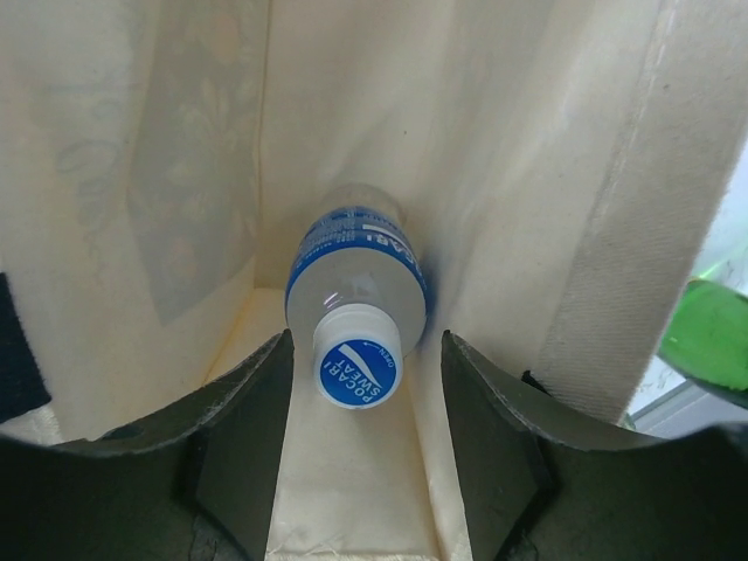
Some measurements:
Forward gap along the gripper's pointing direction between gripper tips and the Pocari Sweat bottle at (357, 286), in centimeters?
3.3 cm.
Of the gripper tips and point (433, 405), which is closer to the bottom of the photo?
Point (433, 405).
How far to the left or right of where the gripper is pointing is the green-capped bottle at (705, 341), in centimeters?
Right by 21.6 cm.
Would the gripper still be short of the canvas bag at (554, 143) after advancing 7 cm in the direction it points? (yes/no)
No.
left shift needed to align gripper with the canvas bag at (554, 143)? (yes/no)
No.
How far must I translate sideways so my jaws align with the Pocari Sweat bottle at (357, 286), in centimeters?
Left by 0.4 cm.
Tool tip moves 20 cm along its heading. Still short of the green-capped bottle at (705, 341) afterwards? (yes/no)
No.
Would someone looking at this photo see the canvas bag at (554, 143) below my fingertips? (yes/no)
No.
